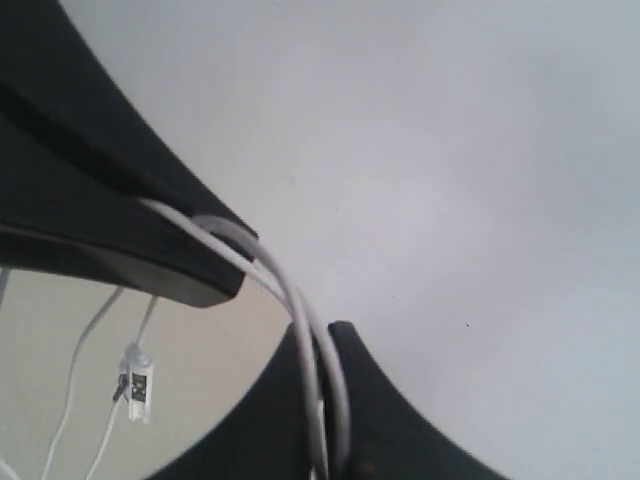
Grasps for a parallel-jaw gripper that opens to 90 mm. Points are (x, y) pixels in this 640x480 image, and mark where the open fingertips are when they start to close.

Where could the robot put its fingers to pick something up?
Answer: [[103, 373], [161, 380]]

